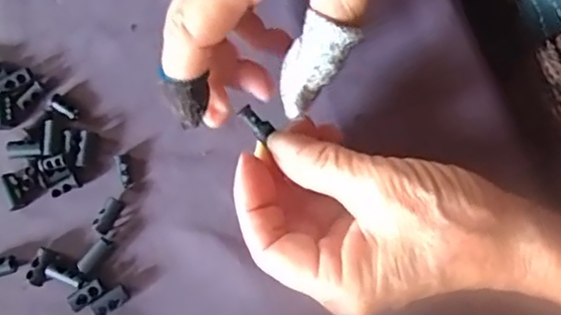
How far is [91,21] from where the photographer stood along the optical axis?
32.5 centimetres

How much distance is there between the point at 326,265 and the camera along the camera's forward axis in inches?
9.58

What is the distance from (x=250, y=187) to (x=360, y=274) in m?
0.061

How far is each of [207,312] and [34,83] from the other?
14.7 cm

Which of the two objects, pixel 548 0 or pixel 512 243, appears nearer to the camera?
pixel 512 243

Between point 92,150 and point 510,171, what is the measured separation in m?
0.209

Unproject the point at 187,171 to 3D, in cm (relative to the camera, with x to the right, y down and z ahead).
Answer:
(-4.8, 0.7, 30.9)

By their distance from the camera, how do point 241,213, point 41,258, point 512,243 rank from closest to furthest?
point 512,243
point 241,213
point 41,258

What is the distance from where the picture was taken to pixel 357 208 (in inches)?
9.63

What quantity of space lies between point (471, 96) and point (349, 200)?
10.3cm

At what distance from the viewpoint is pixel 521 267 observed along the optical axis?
0.234 m

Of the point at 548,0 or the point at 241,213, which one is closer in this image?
the point at 241,213

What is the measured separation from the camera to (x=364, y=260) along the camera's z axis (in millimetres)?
239

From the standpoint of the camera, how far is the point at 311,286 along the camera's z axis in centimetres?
24.2

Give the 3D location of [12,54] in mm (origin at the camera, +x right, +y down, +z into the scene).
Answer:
(-143, -55, 323)

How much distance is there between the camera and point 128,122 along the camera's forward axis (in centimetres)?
31.5

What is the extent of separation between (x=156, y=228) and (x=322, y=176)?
10.1 cm

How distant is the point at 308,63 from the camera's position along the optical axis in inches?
9.66

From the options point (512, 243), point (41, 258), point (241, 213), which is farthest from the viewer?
point (41, 258)

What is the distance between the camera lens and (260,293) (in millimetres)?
298

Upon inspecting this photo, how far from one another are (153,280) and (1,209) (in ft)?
0.284

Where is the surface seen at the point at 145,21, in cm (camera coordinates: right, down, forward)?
(-7.3, -7.4, 32.8)

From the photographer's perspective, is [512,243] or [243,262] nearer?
[512,243]
